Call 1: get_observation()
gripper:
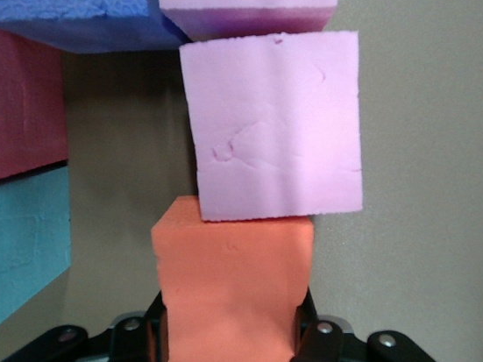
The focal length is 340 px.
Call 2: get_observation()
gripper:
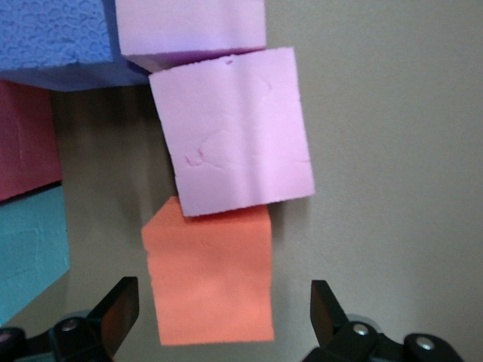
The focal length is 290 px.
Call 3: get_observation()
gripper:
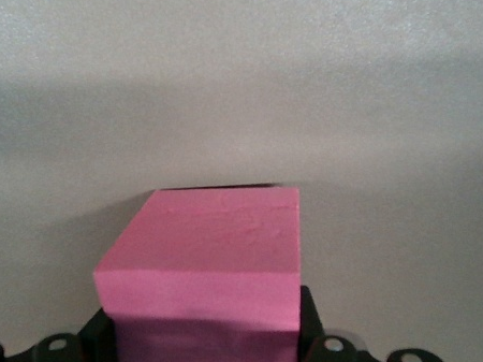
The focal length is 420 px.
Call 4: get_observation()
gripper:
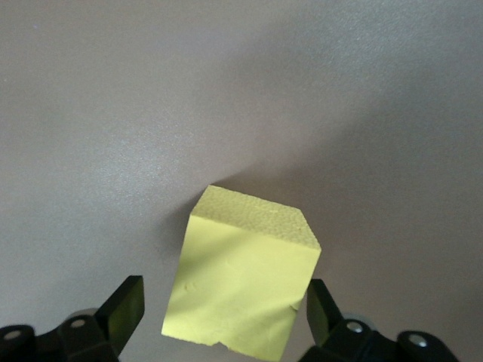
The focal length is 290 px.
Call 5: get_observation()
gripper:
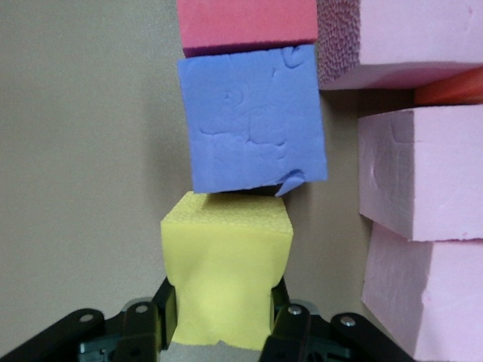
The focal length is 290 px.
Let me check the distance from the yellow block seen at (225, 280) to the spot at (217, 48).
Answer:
Approximately 102 mm
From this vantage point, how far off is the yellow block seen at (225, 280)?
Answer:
Approximately 132 mm
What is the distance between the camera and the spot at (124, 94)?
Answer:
Approximately 179 mm
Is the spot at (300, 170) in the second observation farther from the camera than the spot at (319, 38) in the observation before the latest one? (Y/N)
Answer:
N
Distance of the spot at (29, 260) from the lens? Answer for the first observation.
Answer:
Approximately 160 mm
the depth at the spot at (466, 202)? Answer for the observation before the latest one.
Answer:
Approximately 180 mm
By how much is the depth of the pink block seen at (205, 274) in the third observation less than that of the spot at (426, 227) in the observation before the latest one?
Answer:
71 mm
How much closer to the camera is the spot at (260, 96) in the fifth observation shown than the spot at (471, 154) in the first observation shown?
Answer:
42 mm
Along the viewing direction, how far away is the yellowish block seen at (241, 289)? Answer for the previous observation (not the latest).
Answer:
Approximately 131 mm
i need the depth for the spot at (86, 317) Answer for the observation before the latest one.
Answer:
Approximately 110 mm
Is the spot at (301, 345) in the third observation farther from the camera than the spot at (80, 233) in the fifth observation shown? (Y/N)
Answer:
N
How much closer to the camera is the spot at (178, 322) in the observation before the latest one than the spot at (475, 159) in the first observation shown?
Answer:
33 mm
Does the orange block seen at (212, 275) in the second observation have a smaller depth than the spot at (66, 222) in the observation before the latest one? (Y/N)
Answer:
Y
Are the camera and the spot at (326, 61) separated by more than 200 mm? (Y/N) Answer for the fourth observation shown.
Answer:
N
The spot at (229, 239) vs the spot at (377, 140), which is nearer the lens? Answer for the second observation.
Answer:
The spot at (229, 239)
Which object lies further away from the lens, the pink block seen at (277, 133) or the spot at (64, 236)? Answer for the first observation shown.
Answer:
The spot at (64, 236)
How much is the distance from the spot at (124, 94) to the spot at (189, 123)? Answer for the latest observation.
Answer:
Approximately 77 mm
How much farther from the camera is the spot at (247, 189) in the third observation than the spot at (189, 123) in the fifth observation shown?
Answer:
40 mm
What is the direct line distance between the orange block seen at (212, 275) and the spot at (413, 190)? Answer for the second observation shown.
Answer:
Approximately 139 mm
